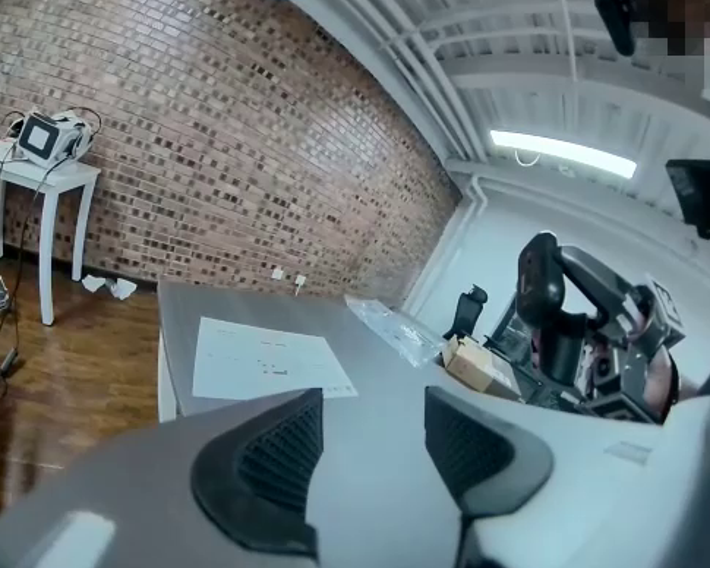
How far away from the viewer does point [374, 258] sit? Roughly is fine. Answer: Estimated at 9 feet.
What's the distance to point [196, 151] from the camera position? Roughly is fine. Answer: I'd say 4 feet.
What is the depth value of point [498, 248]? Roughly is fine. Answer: Depth: 9 feet.
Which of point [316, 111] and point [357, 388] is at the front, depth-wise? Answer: The nearer one is point [357, 388].
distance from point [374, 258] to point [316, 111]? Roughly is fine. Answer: Roughly 5 feet.
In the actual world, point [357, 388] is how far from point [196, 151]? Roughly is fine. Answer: 6 feet or so.
